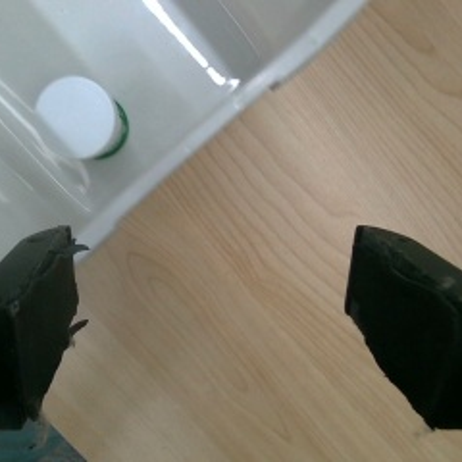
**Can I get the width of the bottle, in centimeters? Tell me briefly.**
Around 3.5 centimeters across.

